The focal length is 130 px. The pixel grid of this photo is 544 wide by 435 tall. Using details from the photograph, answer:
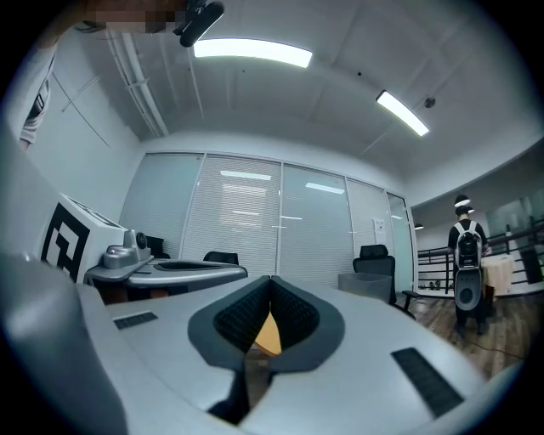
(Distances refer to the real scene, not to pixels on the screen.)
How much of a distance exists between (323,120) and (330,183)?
144.2 centimetres

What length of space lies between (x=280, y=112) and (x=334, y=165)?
1.447m

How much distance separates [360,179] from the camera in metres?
1.987

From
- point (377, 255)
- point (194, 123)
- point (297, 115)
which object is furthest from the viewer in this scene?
point (297, 115)

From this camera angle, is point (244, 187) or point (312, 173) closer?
point (244, 187)

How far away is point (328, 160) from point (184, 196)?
220.7cm

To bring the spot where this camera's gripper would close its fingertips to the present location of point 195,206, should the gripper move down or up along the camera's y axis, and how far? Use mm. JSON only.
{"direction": "up", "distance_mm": 149}

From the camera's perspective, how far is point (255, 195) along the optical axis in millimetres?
1545

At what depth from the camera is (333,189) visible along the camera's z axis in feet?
5.993

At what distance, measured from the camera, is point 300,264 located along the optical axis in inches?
55.59

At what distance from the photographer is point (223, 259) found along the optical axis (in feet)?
3.746

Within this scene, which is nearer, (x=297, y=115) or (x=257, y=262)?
(x=257, y=262)

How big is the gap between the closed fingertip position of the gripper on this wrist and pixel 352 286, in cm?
89.7

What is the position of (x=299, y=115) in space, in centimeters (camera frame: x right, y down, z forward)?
(49.6, -191.4, 211.0)

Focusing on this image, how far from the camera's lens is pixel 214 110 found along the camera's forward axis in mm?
1838

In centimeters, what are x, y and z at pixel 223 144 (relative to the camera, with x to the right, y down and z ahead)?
(-74.1, -101.2, 166.1)

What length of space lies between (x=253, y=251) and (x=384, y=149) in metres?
3.691

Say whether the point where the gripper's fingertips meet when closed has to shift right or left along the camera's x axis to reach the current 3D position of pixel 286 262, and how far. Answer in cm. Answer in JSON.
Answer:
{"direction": "right", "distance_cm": 14.2}

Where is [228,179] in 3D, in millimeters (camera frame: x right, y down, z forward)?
(-577, -436, 1534)

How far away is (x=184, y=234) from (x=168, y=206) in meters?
0.429

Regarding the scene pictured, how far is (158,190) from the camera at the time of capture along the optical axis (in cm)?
129.6

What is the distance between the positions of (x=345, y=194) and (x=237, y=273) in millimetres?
2109

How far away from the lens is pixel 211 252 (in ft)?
3.807

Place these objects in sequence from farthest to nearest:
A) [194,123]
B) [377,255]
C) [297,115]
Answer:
[297,115]
[194,123]
[377,255]

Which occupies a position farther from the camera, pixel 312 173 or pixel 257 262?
pixel 312 173

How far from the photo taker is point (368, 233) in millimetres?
1728

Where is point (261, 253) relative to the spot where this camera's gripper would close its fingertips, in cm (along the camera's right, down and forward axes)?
(-13.2, 37.9, 125.9)
